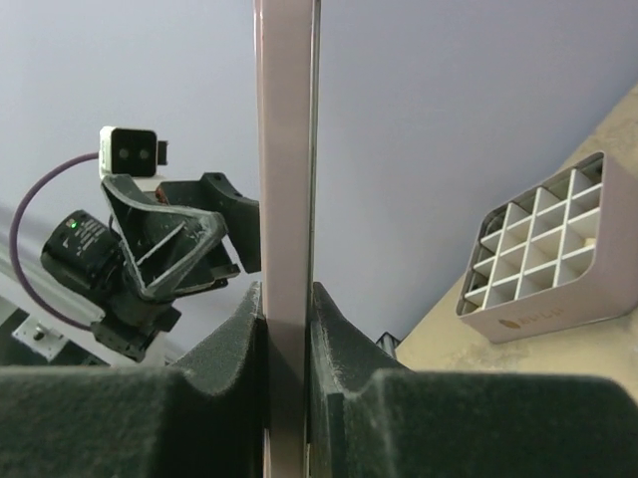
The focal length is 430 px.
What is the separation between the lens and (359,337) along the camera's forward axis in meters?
0.095

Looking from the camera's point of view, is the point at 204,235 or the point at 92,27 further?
the point at 92,27

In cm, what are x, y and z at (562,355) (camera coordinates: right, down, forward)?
(23.7, 11.4, 43.2)

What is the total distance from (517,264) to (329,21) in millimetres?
431

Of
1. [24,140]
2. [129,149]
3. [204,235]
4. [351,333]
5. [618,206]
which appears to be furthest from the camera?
[24,140]

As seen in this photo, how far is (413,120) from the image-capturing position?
0.680 m

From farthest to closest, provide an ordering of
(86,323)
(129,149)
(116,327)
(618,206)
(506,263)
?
(86,323) → (506,263) → (618,206) → (116,327) → (129,149)

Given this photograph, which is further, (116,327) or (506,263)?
(506,263)

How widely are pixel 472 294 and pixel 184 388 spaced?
53.8 cm

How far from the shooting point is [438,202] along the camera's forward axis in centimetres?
71.5

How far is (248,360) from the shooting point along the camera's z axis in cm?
8.0

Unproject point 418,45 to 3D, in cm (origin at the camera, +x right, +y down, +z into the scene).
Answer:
(14.4, -28.5, 64.8)

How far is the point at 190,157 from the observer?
0.710m

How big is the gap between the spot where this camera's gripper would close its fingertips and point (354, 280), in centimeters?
62.1

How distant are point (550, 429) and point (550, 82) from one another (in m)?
0.743

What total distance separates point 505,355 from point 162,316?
382 millimetres

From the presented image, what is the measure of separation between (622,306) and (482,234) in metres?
0.226

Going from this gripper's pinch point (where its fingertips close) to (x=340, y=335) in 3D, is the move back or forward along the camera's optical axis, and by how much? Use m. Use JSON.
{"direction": "back", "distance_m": 0.053}

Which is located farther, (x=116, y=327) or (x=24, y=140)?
(x=24, y=140)

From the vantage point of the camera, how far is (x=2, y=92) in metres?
0.691

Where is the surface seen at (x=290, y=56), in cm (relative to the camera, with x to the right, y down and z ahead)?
(-0.6, -3.6, 8.6)

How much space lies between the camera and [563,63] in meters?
0.647

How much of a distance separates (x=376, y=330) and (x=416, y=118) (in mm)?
371

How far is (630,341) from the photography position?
1.247ft

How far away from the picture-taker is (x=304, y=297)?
103 mm

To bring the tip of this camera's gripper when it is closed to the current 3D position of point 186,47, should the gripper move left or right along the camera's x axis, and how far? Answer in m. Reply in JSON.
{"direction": "left", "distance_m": 0.194}

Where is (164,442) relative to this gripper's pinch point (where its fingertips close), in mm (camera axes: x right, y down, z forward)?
(-2, -1, -115)
